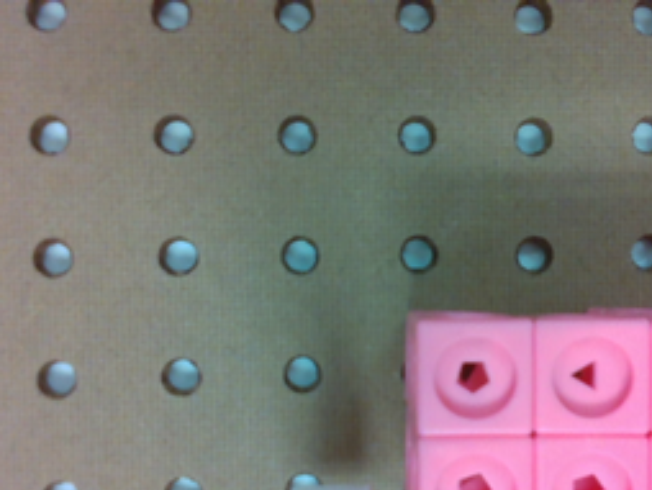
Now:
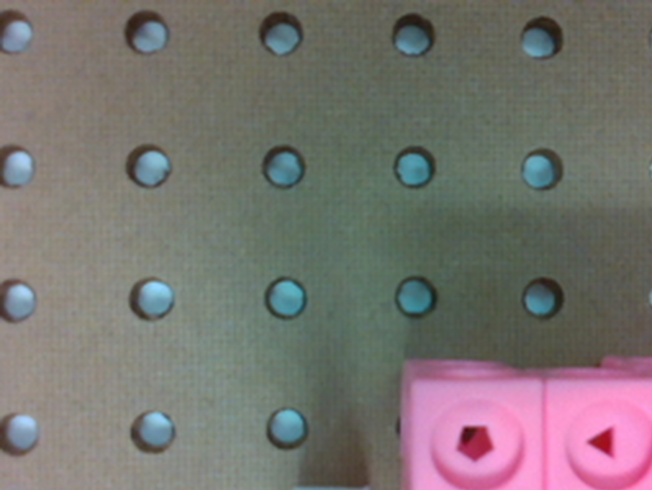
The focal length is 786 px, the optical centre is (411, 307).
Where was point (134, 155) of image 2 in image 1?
[161, 124]
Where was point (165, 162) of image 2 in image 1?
[189, 131]
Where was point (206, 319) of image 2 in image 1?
[228, 275]
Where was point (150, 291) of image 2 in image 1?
[177, 249]
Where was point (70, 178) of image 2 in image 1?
[102, 146]
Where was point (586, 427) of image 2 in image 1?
[571, 361]
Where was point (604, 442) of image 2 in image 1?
[586, 375]
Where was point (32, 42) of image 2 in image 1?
[66, 21]
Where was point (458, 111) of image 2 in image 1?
[456, 83]
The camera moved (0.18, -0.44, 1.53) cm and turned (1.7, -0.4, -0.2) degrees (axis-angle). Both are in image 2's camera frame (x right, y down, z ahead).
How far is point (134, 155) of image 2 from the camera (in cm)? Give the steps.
Same point in image 1: (161, 124)
Lens distortion: small
With the camera's turn undone = (161, 124) rotated by (-1.7, 0.4, 0.2) degrees = (169, 148)
Shift in x = 169 − 134 = 35 px
Pixels from centre = 169 − 411 = -242 px
Depth = (focal length × move right − pixels from centre × move ahead) / shift = (786 × 0.18 − (-242) × 1.53) / 35 = (141.48 − (-370.26)) / 35 = 511.74 / 35 = 14.6 cm
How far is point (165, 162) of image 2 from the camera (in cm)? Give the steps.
Same point in image 1: (189, 131)
Lens distortion: small
With the camera's turn undone = (189, 131) rotated by (-1.7, 0.4, 0.2) degrees = (197, 155)
Shift in x = 197 − 165 = 32 px
Pixels from centre = 197 − 411 = -214 px
Depth = (focal length × move right − pixels from centre × move ahead) / shift = (786 × 0.18 − (-214) × 1.53) / 32 = (141.48 − (-327.42)) / 32 = 468.9 / 32 = 14.7 cm
